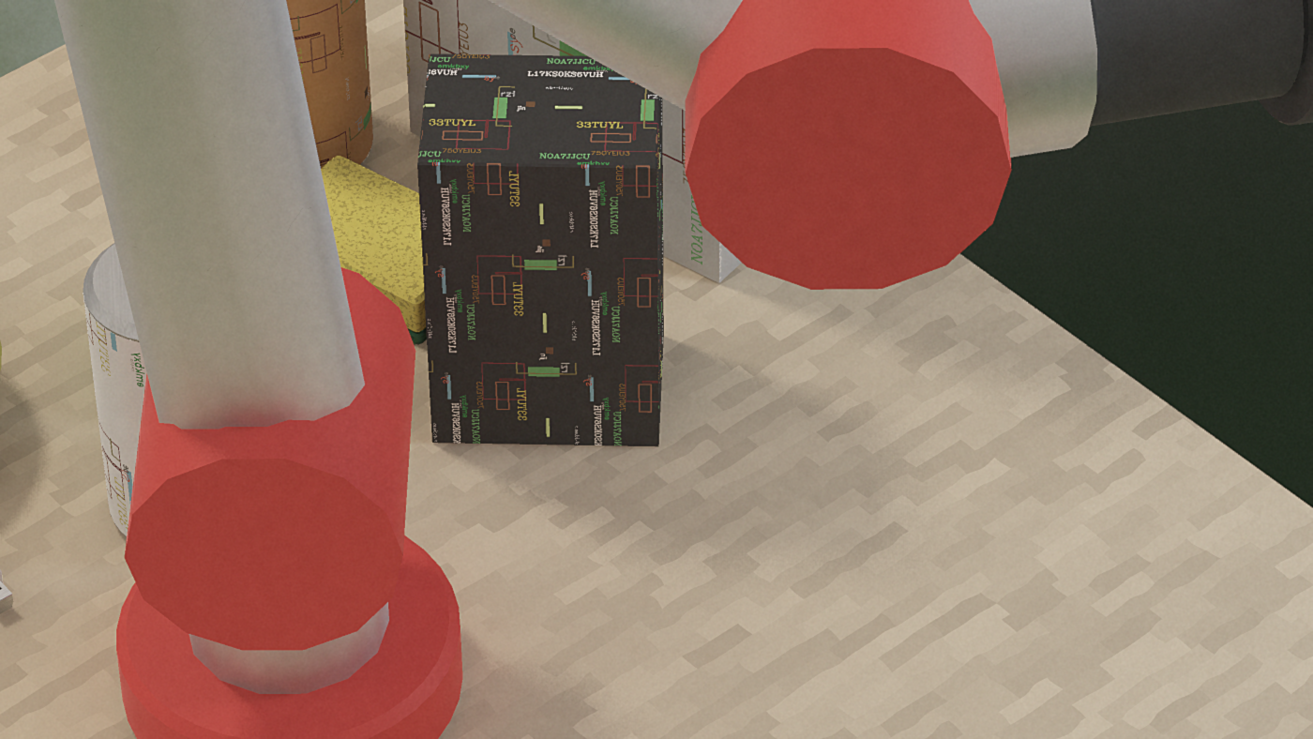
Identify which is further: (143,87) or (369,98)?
(369,98)

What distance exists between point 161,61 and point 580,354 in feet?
1.168

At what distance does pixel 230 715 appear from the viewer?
172.5 centimetres

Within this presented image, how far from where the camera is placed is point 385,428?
1.673 meters

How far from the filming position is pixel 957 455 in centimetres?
187.3

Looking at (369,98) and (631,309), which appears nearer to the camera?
(631,309)

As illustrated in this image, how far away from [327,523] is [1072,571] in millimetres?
330

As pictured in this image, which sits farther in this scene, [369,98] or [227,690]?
[369,98]

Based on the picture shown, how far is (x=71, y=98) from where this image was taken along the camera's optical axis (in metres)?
2.039

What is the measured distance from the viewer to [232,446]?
1632 millimetres

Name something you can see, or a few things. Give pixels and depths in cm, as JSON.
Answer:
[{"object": "box", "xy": [541, 251], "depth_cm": 180.7}]

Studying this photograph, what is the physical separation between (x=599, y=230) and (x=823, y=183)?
37.9cm

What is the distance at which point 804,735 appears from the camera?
5.786 ft

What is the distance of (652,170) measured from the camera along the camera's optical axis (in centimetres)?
177.7

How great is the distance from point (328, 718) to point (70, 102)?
1.376 ft

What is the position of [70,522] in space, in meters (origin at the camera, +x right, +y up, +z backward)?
(-0.231, -0.060, -1.848)

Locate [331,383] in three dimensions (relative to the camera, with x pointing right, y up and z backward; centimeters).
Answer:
(-11.4, -0.5, -164.7)

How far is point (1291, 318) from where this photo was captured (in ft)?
7.269
